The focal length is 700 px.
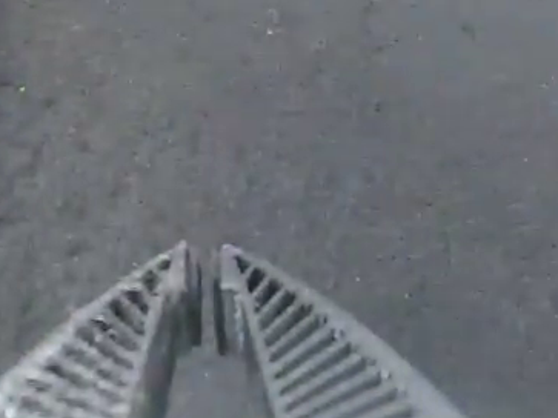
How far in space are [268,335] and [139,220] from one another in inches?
4.74

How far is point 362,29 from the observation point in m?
0.265

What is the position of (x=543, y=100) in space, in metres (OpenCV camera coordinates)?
(0.095, -0.039, 0.253)

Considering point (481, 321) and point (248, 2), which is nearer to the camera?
point (481, 321)

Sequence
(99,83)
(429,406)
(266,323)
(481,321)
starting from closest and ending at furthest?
1. (429,406)
2. (266,323)
3. (481,321)
4. (99,83)

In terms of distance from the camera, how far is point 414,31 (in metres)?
0.266

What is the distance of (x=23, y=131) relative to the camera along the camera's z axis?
237mm

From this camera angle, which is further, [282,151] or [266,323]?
[282,151]

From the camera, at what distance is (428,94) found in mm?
252

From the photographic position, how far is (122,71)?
0.251m

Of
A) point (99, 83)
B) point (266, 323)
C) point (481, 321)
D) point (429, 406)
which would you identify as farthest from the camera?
point (99, 83)

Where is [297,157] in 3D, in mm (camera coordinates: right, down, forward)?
(6, -18, 237)

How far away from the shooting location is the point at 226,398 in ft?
0.654

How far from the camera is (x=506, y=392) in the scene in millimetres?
205

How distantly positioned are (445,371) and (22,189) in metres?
0.144

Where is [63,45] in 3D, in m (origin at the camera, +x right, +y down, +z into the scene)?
(-0.081, -0.061, 0.256)

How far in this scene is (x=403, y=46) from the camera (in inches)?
10.31

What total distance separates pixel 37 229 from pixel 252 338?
132mm

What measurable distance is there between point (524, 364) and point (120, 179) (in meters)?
0.137

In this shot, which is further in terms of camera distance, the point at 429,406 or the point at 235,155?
the point at 235,155

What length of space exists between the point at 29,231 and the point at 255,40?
10.8cm

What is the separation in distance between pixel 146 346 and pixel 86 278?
0.112 meters

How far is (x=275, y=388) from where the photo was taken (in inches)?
3.98
